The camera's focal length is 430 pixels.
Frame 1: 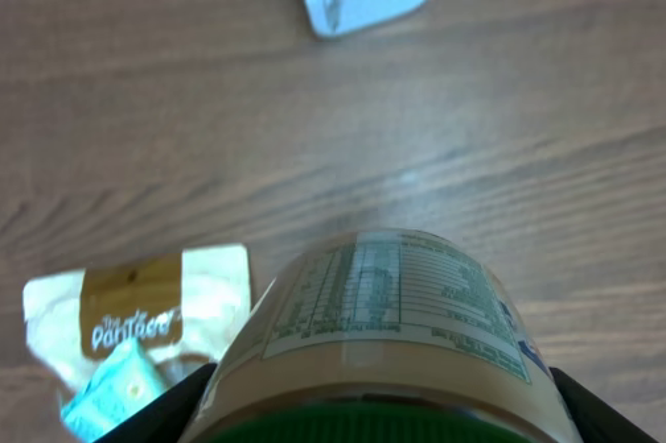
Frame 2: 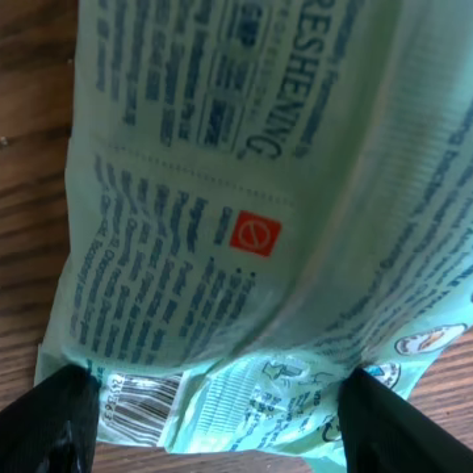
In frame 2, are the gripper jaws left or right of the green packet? Left
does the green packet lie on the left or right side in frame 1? Left
